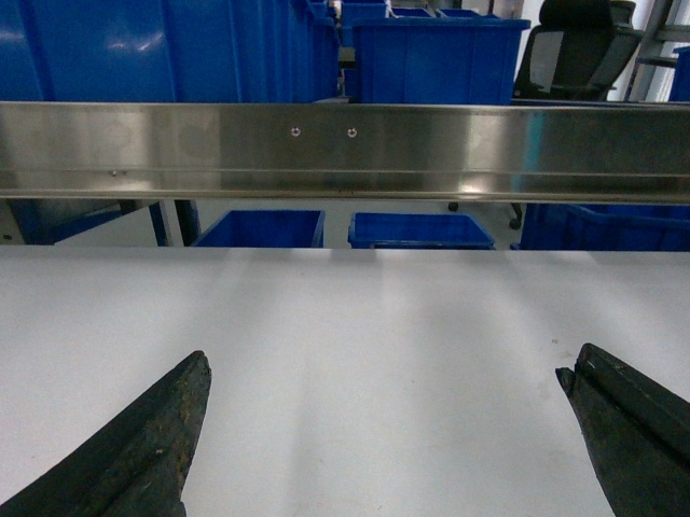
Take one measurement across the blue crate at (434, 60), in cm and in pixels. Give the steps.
Physical size: about 32.2 cm
Opposite edges: (357, 60), (515, 60)
Apparent size = 515 - 357 = 158 px
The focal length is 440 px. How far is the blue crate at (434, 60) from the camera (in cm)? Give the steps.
Distance from the camera = focal length * physical size / apparent size = 440 * 32.2 / 158 = 89.7 cm
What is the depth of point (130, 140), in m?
0.44
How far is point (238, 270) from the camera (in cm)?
50.7
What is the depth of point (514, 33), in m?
0.86
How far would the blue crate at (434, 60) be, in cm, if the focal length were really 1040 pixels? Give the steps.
Distance from the camera = focal length * physical size / apparent size = 1040 * 32.2 / 158 = 211.9 cm
